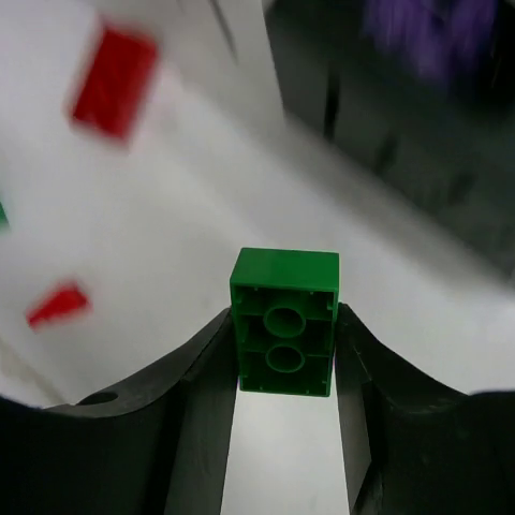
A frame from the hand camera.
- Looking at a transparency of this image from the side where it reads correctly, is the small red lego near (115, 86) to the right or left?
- left
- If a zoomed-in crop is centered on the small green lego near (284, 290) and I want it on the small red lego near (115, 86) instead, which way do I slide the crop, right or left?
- left
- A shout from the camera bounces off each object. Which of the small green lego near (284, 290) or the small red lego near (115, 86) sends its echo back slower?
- the small red lego
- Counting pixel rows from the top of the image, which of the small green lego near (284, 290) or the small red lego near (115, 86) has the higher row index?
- the small green lego
